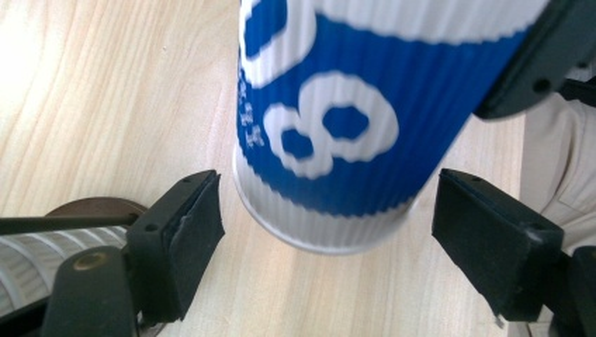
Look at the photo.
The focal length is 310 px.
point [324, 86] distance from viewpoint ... 6.1 centimeters
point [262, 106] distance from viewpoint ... 7.1 centimeters
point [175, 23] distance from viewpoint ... 23.2 centimeters
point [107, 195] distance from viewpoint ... 21.1 centimeters
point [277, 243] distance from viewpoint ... 21.0 centimeters
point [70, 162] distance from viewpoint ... 21.4 centimeters
